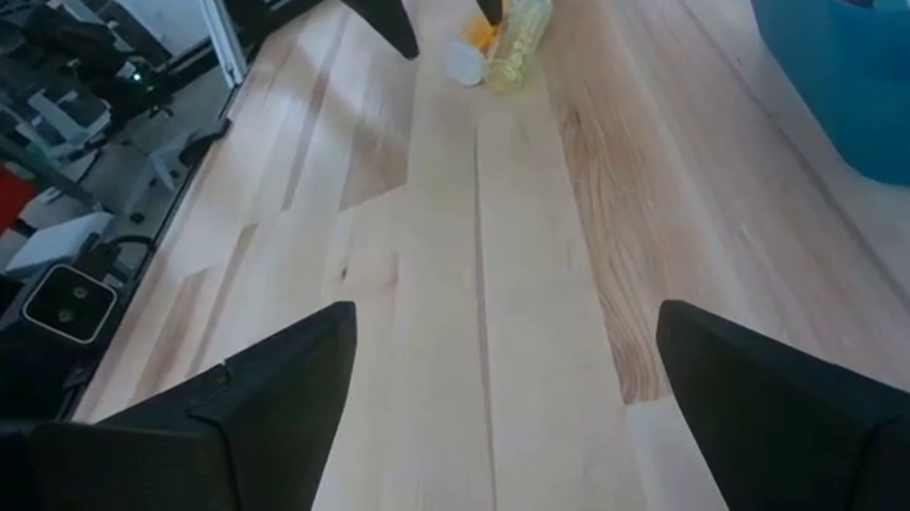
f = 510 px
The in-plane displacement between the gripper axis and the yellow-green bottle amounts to 3 centimetres right and 7 centimetres up.
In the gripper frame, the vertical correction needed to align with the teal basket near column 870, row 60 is 5 centimetres up.
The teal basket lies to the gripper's right.
